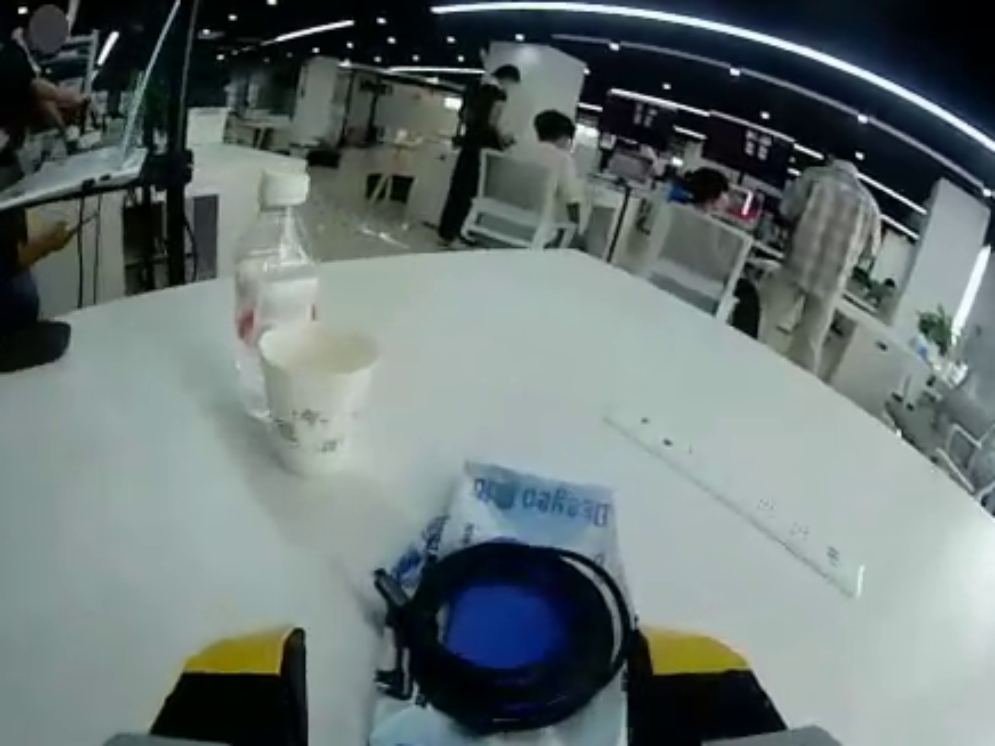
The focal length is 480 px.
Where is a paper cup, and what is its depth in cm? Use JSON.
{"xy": [316, 366], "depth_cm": 26.8}
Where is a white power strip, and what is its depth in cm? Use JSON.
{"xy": [646, 430], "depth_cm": 43.6}
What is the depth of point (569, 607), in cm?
23.0
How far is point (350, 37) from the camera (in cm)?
485.8
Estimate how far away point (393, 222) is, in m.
4.114
